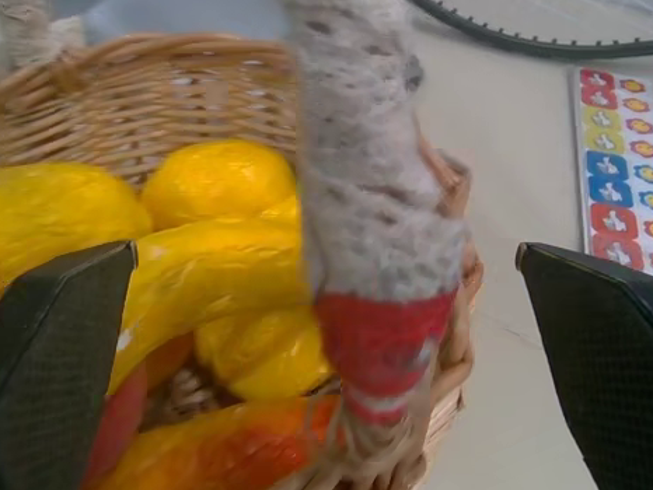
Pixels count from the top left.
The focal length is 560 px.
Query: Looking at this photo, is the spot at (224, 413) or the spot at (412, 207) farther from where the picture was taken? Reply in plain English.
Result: Looks like the spot at (224, 413).
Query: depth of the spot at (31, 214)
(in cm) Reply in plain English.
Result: It's about 17.7 cm away.
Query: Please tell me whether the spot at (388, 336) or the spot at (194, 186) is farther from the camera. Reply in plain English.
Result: The spot at (194, 186) lies farther out.
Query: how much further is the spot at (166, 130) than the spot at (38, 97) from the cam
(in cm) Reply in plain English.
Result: The gap is 4.7 cm.
